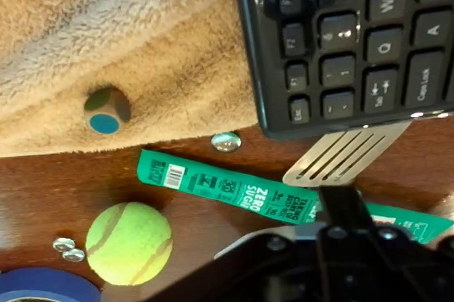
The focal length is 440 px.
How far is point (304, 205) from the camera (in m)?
0.33
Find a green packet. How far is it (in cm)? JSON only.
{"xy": [285, 203], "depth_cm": 32.3}
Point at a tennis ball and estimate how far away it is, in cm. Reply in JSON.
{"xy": [130, 233], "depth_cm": 31.3}
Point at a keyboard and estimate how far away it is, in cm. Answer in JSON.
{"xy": [397, 35], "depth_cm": 17.6}
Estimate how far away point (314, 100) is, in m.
0.20
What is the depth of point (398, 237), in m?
0.13
